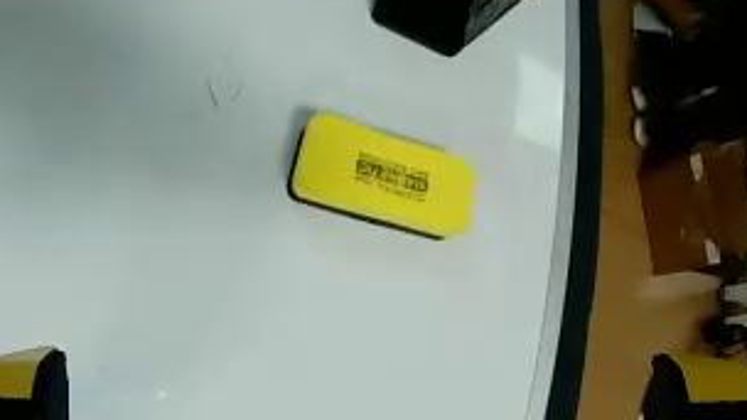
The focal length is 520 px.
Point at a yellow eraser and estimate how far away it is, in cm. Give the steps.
Pixel: (359, 173)
Edge pixels: (297, 151), (472, 209)
Span in pixels = sqrt((472 - 297)^2 + (209 - 151)^2) = 184 px
True span ≈ 11.2 cm
Depth = focal length * true span / span in pixels = 520 * 11.2 / 184 = 31.7 cm
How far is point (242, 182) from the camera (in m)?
0.292
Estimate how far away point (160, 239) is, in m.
0.266
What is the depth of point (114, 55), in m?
0.287
